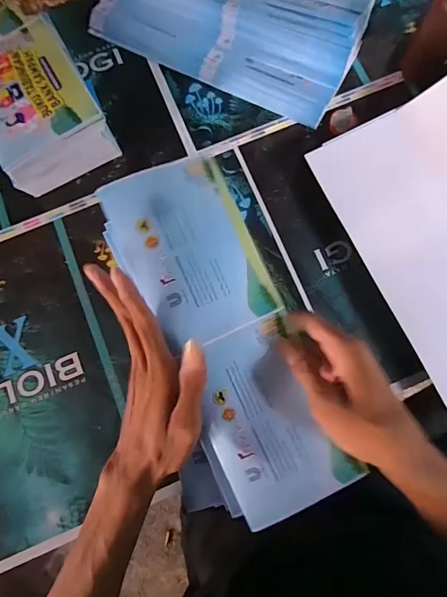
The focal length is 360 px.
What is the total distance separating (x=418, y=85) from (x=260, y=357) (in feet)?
1.175

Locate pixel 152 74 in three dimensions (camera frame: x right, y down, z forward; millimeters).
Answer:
(-84, -271, 445)

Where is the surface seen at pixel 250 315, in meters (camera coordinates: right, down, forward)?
(0.025, 0.014, 0.313)

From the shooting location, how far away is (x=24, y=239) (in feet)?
1.374

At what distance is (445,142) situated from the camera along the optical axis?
354 millimetres

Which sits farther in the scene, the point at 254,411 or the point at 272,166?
the point at 272,166

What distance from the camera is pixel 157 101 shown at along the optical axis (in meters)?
0.437

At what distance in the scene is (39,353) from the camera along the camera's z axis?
0.396 meters

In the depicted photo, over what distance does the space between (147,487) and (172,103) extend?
1.329 feet

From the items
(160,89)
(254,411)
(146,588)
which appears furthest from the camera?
(146,588)

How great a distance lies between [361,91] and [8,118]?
1.241 feet

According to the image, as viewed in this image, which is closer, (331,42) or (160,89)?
(331,42)

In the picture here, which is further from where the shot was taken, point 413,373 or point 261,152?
point 261,152

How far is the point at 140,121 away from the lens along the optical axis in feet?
1.430

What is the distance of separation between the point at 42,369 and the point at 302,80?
1.398 ft

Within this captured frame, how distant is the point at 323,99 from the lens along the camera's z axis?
40.6 centimetres

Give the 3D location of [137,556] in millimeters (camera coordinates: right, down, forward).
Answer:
(-248, 759, 1098)

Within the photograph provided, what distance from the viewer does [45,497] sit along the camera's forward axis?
1.213 feet

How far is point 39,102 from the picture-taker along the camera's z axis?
0.374m

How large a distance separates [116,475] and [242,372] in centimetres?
13.3

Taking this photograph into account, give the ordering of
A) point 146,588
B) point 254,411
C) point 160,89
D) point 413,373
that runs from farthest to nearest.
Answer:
1. point 146,588
2. point 160,89
3. point 413,373
4. point 254,411

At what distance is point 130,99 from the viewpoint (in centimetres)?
44.4

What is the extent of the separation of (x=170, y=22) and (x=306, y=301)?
368 mm
